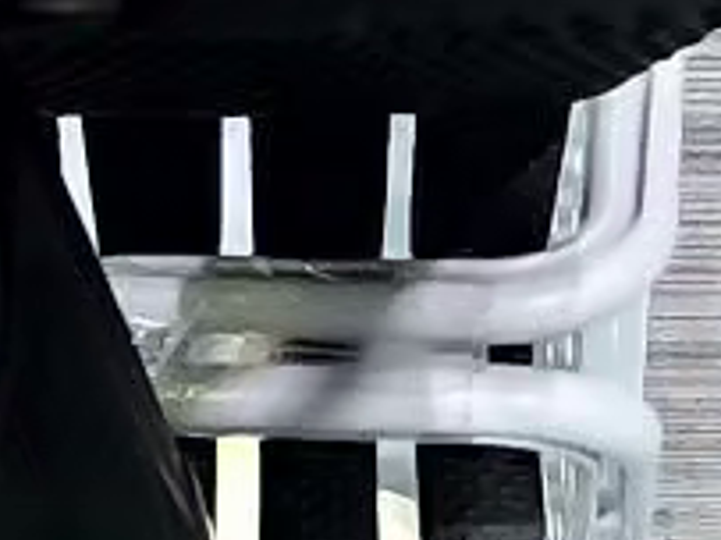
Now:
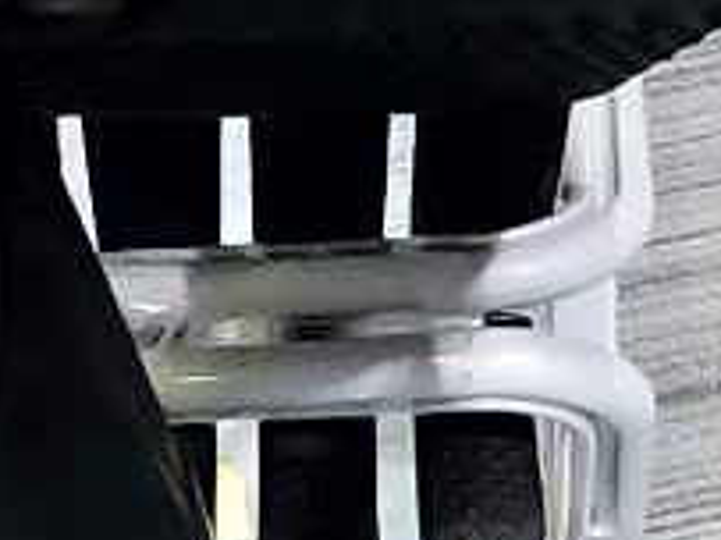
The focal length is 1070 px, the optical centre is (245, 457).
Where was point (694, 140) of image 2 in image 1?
out of view
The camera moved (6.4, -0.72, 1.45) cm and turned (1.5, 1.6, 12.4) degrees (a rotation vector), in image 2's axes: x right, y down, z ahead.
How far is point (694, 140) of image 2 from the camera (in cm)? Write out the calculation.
In image 1: out of view, so can't triangulate
Depth by eye ≈ 69.2 cm
